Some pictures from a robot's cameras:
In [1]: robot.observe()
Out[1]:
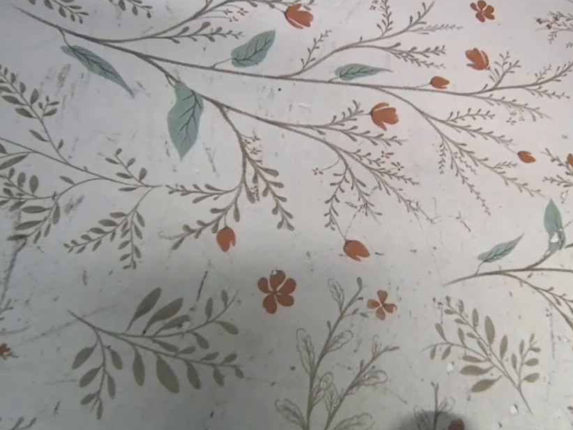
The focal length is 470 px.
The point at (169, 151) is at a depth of 0.230m.
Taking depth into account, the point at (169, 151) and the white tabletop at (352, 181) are 0.085m apart.
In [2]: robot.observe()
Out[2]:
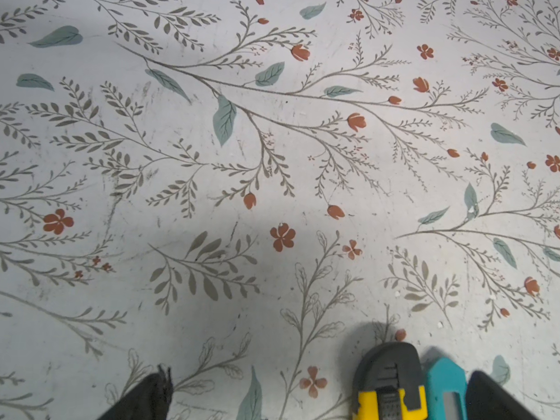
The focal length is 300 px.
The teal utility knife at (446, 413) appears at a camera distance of 0.160m.
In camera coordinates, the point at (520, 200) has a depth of 0.215m.
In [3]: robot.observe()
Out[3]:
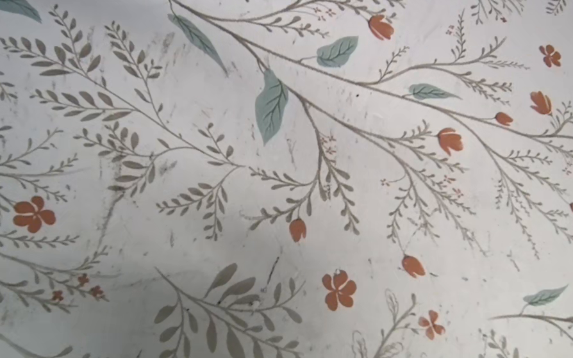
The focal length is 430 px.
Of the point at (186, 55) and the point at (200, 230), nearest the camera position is the point at (200, 230).
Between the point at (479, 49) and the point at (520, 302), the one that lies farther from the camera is the point at (479, 49).
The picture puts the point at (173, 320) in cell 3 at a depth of 0.165m.
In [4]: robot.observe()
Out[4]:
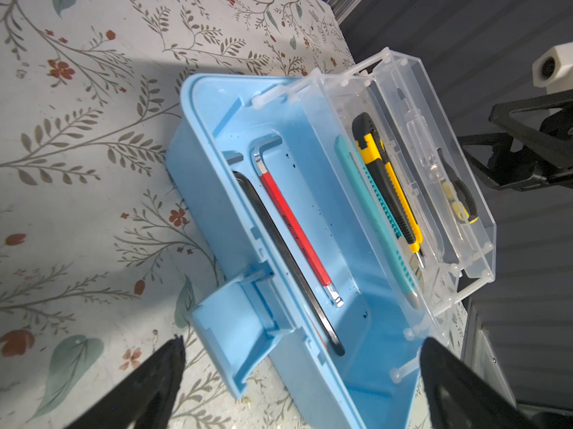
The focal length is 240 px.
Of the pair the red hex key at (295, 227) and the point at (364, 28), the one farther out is the point at (364, 28).
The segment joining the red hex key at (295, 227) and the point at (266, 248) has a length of 0.112m.
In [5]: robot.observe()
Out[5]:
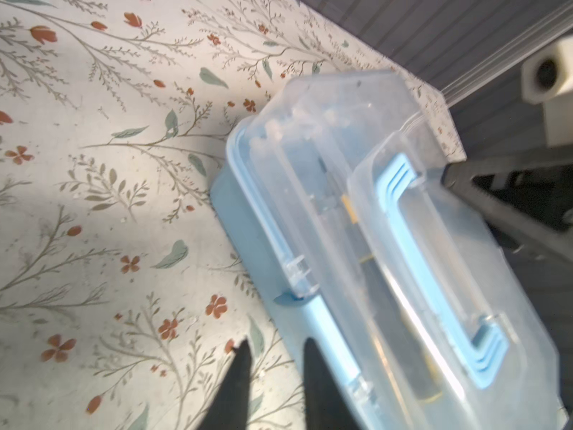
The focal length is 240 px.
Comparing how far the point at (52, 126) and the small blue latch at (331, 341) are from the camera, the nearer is the small blue latch at (331, 341).
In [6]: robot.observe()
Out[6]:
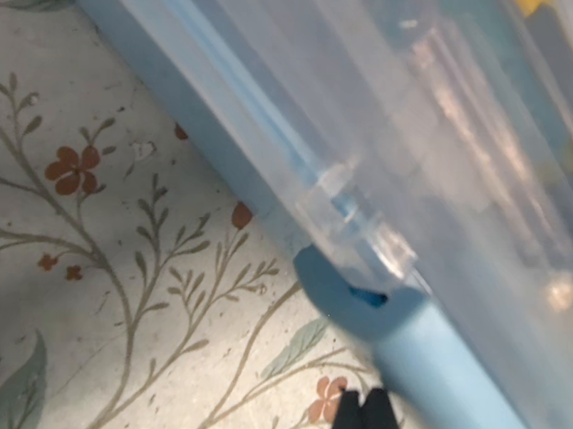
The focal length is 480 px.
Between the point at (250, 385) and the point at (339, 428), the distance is 0.078m.
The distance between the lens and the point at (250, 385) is 0.161m.
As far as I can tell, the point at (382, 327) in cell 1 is 0.198m from the camera.
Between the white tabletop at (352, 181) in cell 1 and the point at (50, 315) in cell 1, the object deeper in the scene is the white tabletop at (352, 181) in cell 1.
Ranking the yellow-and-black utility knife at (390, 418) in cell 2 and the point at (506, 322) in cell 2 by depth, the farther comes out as the point at (506, 322) in cell 2.
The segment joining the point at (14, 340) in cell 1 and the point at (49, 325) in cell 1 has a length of 0.012m.
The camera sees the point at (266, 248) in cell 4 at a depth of 0.140m.
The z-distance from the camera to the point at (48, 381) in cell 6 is 0.142m.
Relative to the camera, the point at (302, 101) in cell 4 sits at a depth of 0.201m.
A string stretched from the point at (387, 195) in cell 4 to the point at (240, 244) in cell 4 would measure 0.149m.
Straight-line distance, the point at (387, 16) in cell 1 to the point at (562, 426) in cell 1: 0.223m.
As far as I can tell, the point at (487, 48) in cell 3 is 0.278m from the camera.
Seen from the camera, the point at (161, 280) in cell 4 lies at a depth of 0.168m.
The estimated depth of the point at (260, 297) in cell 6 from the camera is 0.160m.
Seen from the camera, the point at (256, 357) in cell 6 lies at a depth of 0.161m.
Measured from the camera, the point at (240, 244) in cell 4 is 0.151m away.
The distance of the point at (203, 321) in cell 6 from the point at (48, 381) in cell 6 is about 0.039m.
